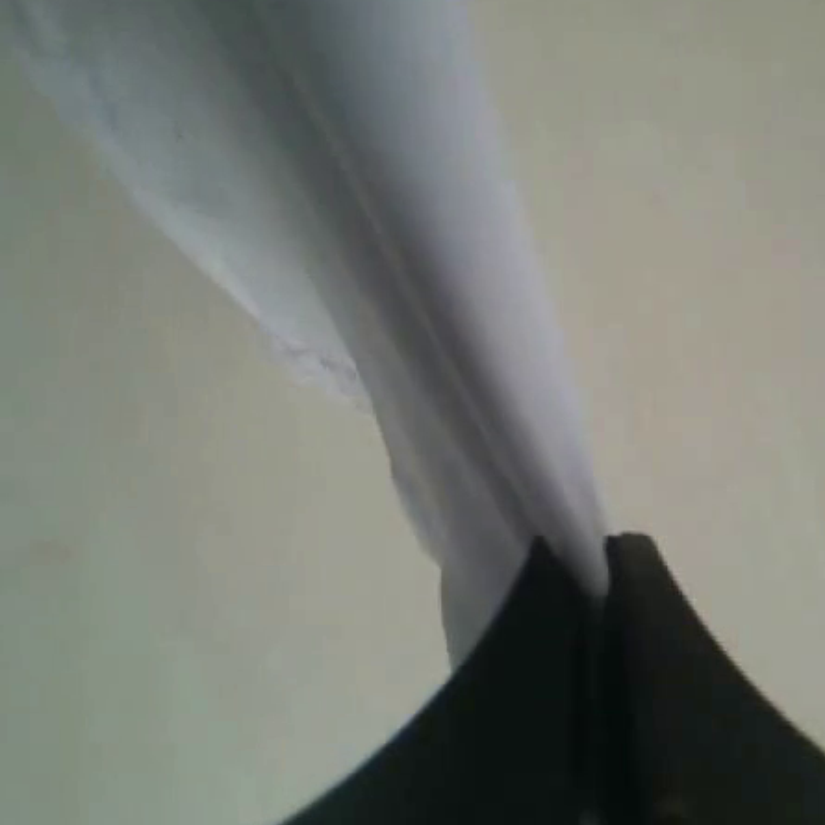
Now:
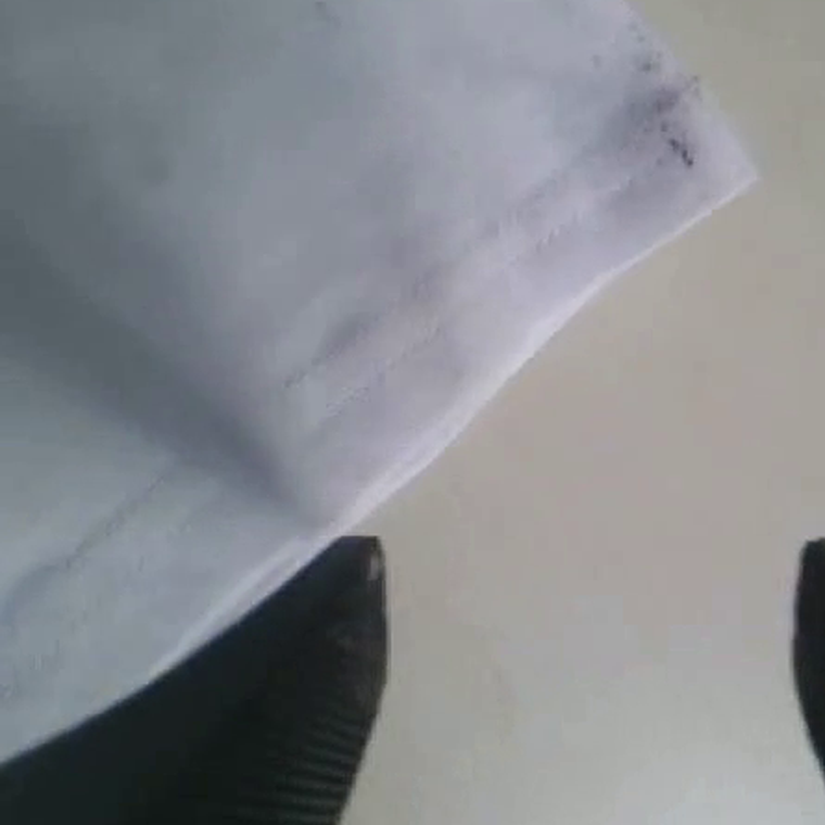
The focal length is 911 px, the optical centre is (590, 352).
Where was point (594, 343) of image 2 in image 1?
[589, 153]
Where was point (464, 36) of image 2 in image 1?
[577, 3]
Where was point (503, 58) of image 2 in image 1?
[589, 18]
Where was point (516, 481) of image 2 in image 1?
[539, 196]
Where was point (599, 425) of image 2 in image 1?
[580, 189]
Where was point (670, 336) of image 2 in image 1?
[621, 165]
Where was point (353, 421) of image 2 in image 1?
[485, 139]
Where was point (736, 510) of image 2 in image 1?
[626, 257]
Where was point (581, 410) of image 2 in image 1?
[574, 179]
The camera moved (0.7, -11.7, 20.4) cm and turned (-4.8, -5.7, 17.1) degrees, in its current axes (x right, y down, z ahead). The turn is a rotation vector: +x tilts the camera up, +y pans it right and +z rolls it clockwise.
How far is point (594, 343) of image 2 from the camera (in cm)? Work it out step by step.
In image 1: (589, 153)
Lens distortion: small
Without the rotation = (589, 153) rotated by (4.8, 5.7, -17.1) degrees = (608, 68)
Parallax in y = 68 − 343 = -275 px
Pixels from centre = 68 − 352 = -284 px
Depth = (focal length × move down − pixels from centre × move ahead) / parallax = (911 × (-11.7) − (-284) × 20.4) / (-275) = (-10658.7 − (-5793.6)) / (-275) = -4865.1 / (-275) = 17.7 cm
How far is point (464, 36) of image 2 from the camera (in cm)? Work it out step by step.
In image 1: (577, 3)
Lens distortion: small
Without the rotation = (577, 3) rotated by (4.8, 5.7, -17.1) degrees = (550, -79)
Parallax in y = -79 − 36 = -115 px
Pixels from centre = -79 − 352 = -431 px
Depth = (focal length × move down − pixels from centre × move ahead) / parallax = (911 × (-11.7) − (-431) × 20.4) / (-115) = (-10658.7 − (-8792.4)) / (-115) = -1866.3 / (-115) = 16.2 cm
